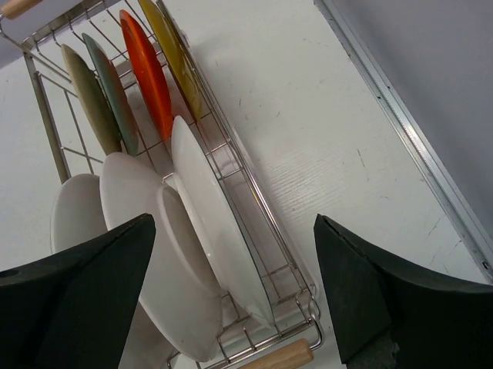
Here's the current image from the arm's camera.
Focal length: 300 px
Is the white plates near (209, 201) farther right than the robot hand?
no
Looking at the picture, is the dish rack near (281, 358) to the right or to the left of the fingertips?
right
Taking the dish rack near (281, 358) as the starting point, is the white plates near (209, 201) up or down in the frame?
up
would the gripper's fingertips end up short of the white plates near (209, 201) after going 0.8in forward?
yes
